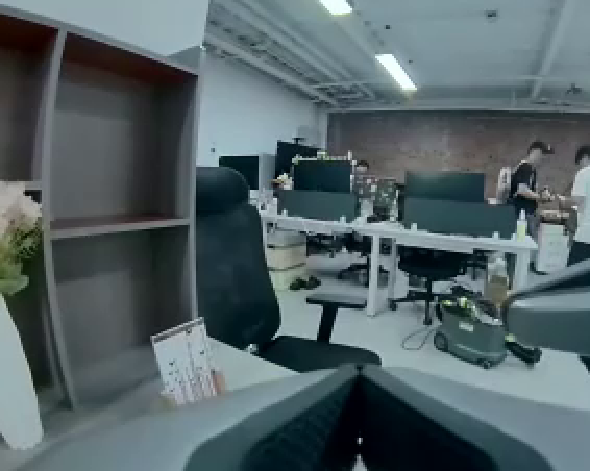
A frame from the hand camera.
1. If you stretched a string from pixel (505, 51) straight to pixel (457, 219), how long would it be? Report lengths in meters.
2.53
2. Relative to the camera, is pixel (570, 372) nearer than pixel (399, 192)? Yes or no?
Yes.
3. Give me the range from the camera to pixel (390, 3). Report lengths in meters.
2.45
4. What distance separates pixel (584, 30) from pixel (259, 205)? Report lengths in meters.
3.86
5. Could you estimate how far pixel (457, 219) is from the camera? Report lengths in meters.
2.06
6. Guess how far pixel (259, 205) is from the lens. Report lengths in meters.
3.25
